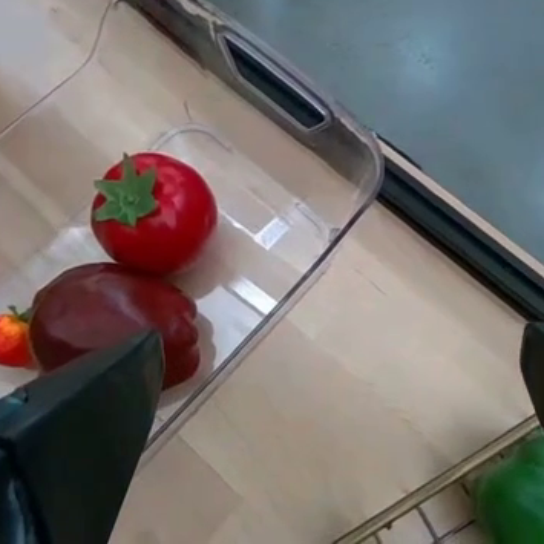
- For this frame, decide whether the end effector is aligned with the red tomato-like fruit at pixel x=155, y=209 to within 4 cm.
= No
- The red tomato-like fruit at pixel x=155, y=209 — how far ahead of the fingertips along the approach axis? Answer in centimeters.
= 15.8
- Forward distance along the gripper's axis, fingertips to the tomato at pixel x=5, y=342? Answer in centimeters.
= 14.9
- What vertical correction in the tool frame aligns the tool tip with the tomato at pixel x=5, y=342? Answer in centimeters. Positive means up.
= -8.2
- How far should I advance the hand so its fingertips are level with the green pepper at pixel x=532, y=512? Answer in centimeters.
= 7.7
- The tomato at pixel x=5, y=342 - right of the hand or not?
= No
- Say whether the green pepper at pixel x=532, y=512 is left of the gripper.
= No
